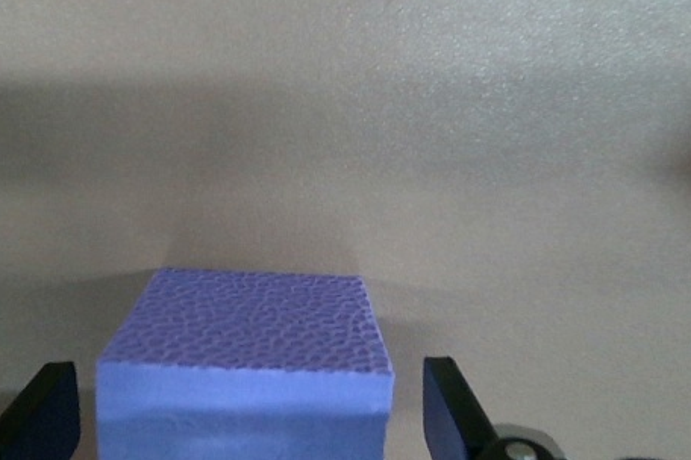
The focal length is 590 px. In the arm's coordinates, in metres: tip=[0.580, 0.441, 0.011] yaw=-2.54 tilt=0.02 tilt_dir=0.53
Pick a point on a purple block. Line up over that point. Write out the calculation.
Purple block: pixel (241, 388)
Going straight down, the gripper lands at: (251, 369)
Error right in the picture: about 0.003 m
Error up in the picture: about 0.020 m (measured in the arm's xy plane; from this camera angle, the point appears below the landing spot)
Picture right, in the arm's axes = (cos(yaw), sin(yaw)) = (cos(-2.54), sin(-2.54)) = (-0.824, -0.566)
Picture up, in the arm's axes = (-sin(yaw), cos(yaw)) = (0.566, -0.824)
Move = error right * picture right + error up * picture up = 0.003 * (-0.824, -0.566) + 0.020 * (0.566, -0.824) = (0.009, -0.018) m
Goal = tip + move = (0.580, 0.441) + (0.009, -0.018) = (0.589, 0.423) m
Length of the move = sqrt(0.009^2 + (-0.018)^2) = 0.02012 m
Lined up before the move (within 0.02 m)? 0.02012 >= 0.02, so no
